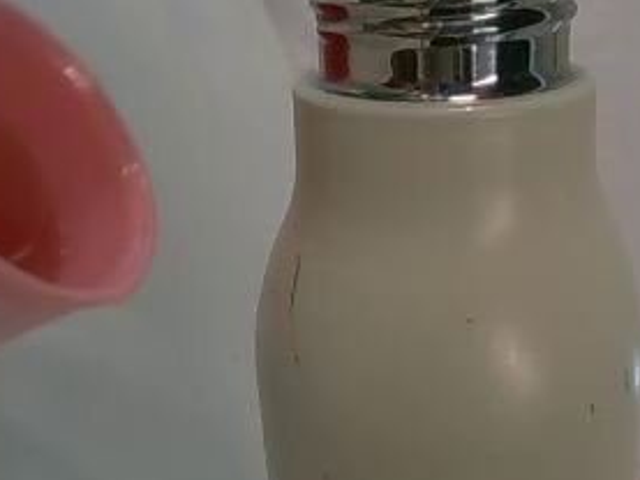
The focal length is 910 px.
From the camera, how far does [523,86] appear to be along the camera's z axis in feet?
0.398

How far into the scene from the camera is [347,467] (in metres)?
0.136

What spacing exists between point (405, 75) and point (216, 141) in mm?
346

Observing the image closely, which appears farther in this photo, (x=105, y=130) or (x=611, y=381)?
(x=105, y=130)

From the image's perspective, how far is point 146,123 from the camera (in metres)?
0.406

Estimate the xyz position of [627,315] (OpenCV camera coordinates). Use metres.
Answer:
(0.047, 0.011, 0.135)

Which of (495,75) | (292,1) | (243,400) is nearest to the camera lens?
(495,75)

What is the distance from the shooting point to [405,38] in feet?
0.393

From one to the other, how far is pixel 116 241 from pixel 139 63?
0.812 feet

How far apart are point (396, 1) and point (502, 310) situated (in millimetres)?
44

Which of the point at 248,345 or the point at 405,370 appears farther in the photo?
the point at 248,345

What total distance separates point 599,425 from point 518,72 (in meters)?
0.054

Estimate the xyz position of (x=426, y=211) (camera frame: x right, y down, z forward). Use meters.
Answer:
(0.015, -0.004, 0.123)

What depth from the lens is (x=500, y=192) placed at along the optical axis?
0.122 m

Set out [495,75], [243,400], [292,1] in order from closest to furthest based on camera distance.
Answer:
[495,75] < [243,400] < [292,1]

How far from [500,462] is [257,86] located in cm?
44.2

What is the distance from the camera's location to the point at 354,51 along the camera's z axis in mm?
124

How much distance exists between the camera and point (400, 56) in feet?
0.396

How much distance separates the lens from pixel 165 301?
349mm

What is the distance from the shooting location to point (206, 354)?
356mm

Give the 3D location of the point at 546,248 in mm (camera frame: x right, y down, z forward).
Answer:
(32, 1, 125)

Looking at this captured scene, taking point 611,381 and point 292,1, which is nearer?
point 611,381
